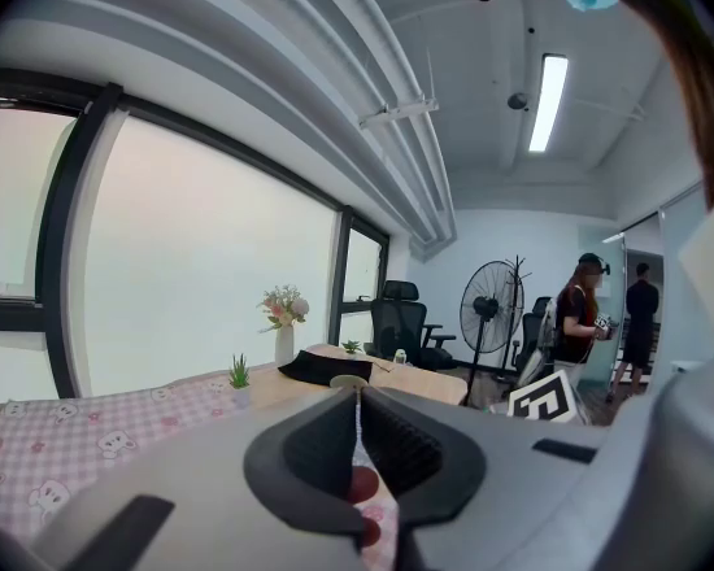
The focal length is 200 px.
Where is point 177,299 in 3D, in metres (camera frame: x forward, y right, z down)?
(0.730, -0.843, 0.059)

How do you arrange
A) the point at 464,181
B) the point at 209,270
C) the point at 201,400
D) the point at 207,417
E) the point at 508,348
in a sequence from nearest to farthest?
1. the point at 207,417
2. the point at 201,400
3. the point at 209,270
4. the point at 508,348
5. the point at 464,181

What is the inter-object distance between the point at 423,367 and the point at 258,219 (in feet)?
5.716

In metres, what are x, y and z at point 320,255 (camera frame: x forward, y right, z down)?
(1.557, -0.299, -0.248)

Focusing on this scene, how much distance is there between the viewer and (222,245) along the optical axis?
35.69 inches

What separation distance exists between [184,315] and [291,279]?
705 mm

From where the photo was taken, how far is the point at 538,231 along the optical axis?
7.547ft

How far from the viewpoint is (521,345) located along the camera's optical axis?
7.278 feet

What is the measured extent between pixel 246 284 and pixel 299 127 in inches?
35.27

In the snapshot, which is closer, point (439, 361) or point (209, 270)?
point (209, 270)

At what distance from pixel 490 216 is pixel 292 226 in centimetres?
300.0

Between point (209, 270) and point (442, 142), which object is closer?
point (209, 270)

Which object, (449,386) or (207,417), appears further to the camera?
(449,386)

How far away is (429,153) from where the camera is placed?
112.4 centimetres

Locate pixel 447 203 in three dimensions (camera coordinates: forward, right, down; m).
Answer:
(1.814, 0.916, -0.846)

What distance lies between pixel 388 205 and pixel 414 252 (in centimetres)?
123.5

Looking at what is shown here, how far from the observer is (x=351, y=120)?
36.15 inches

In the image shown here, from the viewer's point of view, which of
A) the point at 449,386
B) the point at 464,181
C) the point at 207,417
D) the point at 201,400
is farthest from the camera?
the point at 464,181

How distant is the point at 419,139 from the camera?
1005mm

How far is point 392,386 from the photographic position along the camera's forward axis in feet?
2.251

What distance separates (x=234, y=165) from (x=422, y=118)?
1051mm

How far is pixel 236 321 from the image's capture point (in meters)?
1.009

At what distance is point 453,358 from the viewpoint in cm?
277.8
